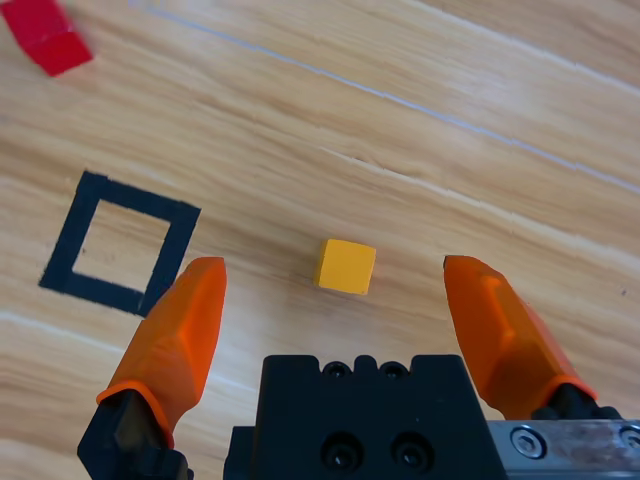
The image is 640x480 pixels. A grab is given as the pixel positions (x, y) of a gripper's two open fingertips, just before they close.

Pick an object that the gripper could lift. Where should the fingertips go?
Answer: [[306, 259], [375, 276]]

